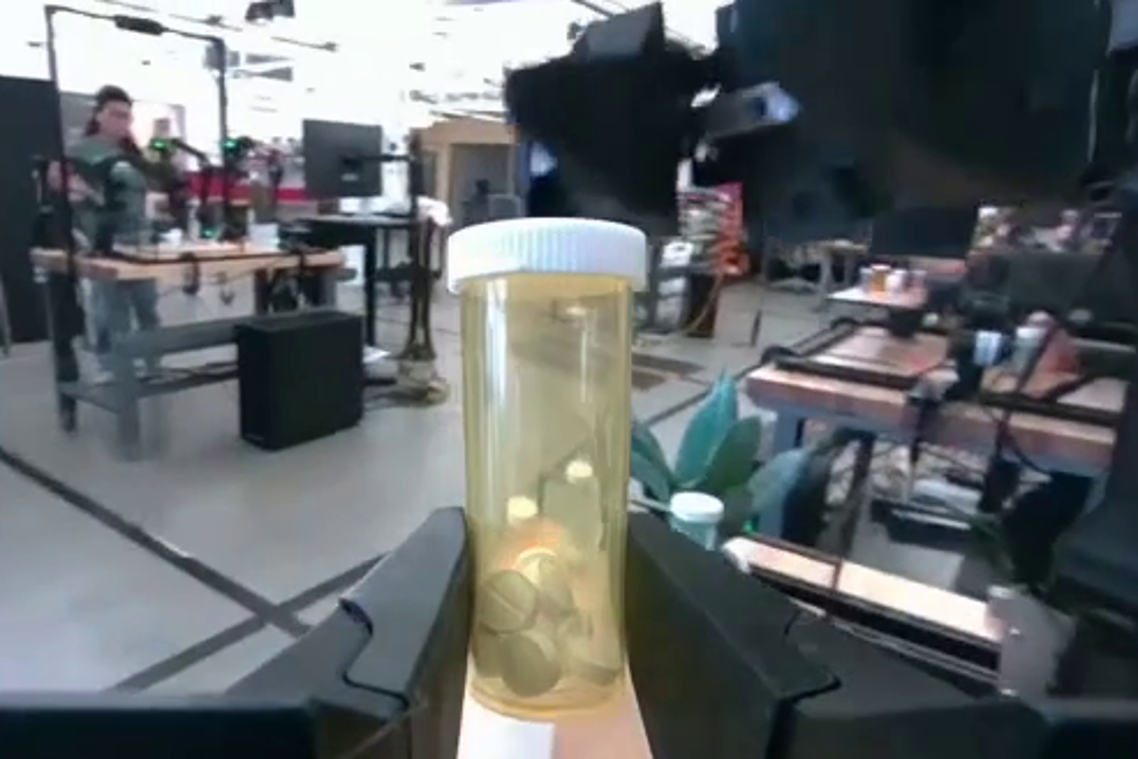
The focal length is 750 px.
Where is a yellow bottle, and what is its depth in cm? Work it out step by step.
Position in the image: (547, 274)
Edges: (525, 718), (548, 221)
Size in the image = √((548 - 525)² + (718 - 221)²) = 498 px
Actual size ≈ 6.2 cm
Depth = focal length · actual size / size in the image = 750 · 6.2 / 498 = 9.3 cm
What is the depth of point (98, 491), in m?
2.970
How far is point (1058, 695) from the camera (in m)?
0.555
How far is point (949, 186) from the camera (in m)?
0.192
